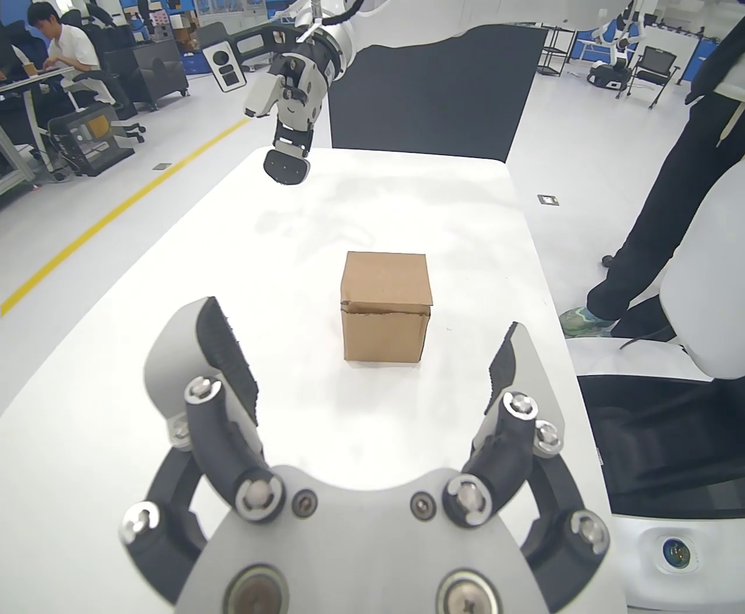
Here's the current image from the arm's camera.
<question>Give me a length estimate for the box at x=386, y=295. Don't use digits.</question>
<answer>eleven centimetres</answer>
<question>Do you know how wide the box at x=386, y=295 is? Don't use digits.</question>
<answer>eight centimetres</answer>
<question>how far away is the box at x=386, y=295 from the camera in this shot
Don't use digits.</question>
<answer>twenty-four centimetres</answer>
